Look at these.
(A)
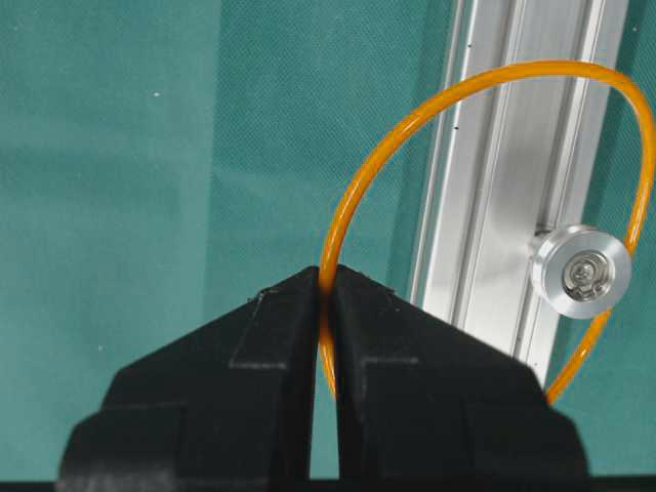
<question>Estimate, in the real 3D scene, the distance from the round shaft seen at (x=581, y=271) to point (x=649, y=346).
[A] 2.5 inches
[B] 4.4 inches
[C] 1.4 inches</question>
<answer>[B] 4.4 inches</answer>
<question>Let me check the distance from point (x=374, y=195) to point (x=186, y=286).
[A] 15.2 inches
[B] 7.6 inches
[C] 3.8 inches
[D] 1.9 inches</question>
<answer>[C] 3.8 inches</answer>
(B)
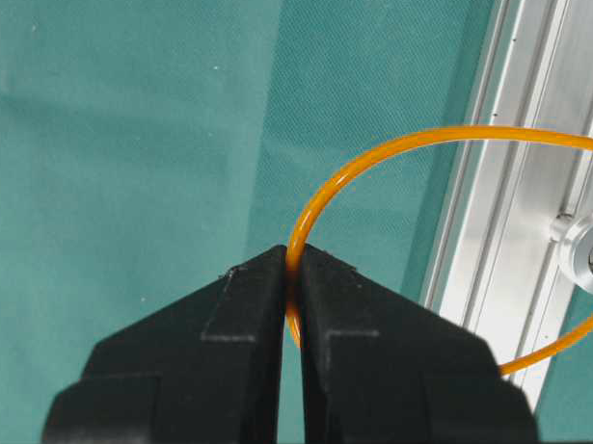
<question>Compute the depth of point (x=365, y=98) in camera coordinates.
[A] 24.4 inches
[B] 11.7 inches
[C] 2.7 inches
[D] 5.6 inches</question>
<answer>[B] 11.7 inches</answer>
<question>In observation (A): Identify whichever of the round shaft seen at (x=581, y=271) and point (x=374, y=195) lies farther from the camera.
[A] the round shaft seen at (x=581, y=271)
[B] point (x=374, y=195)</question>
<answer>[B] point (x=374, y=195)</answer>
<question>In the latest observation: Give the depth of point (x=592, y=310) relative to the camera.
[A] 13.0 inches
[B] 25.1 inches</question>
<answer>[A] 13.0 inches</answer>
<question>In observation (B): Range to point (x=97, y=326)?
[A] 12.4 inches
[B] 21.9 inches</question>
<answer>[A] 12.4 inches</answer>
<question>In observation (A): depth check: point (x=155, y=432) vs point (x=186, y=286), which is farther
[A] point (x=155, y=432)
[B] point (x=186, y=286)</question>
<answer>[B] point (x=186, y=286)</answer>
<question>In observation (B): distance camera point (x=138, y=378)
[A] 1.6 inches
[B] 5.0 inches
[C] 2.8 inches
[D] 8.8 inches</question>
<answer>[C] 2.8 inches</answer>
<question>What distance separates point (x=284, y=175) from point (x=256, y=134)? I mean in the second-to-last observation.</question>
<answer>0.9 inches</answer>
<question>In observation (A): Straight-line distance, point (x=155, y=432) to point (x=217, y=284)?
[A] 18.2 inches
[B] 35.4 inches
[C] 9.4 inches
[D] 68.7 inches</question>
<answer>[C] 9.4 inches</answer>
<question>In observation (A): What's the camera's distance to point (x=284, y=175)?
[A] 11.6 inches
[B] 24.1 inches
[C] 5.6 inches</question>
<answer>[A] 11.6 inches</answer>
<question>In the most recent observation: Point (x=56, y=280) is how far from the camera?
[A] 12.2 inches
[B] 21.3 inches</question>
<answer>[A] 12.2 inches</answer>
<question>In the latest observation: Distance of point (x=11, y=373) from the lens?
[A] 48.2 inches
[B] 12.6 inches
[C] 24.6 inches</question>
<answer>[B] 12.6 inches</answer>
